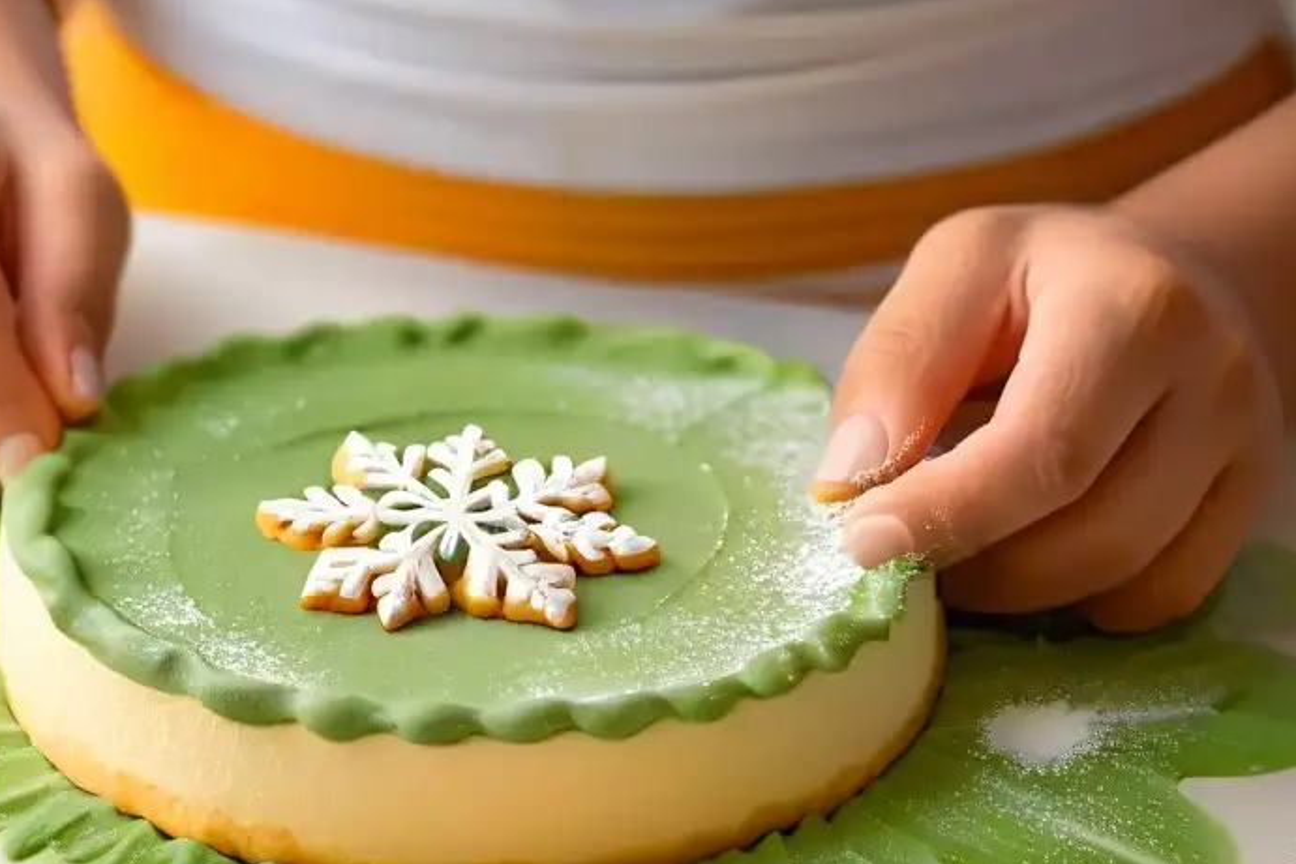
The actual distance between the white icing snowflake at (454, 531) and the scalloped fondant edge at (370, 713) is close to 6.5 cm.
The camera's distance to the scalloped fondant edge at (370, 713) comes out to 69.8 cm.
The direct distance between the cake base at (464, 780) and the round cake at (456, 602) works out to 5.0 cm.
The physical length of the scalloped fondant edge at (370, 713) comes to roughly 17.5 cm.
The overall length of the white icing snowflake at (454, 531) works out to 8.0 cm.
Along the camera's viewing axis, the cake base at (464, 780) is 69.8 cm out.
